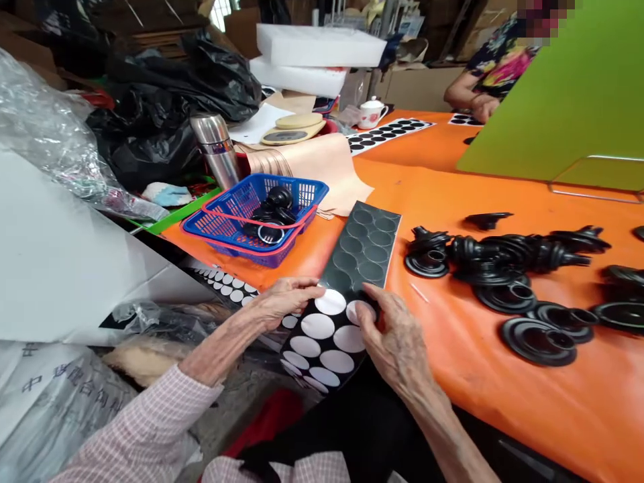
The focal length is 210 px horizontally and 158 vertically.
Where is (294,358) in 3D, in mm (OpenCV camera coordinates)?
(-41, 225, 303)

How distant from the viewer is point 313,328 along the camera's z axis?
286 mm

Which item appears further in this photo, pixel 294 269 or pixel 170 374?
pixel 294 269

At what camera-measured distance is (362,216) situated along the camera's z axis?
0.41 metres

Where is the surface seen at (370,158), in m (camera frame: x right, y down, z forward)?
(0.137, -0.323, 0.648)

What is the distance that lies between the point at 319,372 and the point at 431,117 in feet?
3.60

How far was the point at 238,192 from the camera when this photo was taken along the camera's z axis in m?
0.39

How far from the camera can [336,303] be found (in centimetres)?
30.0

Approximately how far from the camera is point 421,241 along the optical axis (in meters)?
0.37

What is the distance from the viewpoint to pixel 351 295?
31.4cm

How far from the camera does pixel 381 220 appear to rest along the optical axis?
418 millimetres

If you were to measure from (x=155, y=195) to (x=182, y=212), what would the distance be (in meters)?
0.07

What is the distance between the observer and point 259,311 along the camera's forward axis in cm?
21.9

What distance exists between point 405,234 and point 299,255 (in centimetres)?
21.4

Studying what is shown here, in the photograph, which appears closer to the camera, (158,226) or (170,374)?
(170,374)

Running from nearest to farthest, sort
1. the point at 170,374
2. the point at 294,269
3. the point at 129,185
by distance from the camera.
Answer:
the point at 170,374, the point at 294,269, the point at 129,185

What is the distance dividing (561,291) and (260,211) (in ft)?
1.68

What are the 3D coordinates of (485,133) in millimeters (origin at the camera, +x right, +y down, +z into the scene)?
(314, -278, 466)

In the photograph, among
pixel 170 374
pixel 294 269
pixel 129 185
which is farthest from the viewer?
pixel 129 185

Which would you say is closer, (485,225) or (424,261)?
(424,261)

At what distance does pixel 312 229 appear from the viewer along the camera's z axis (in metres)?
0.42

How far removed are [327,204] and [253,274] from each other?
25.2 cm

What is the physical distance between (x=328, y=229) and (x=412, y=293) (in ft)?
0.66
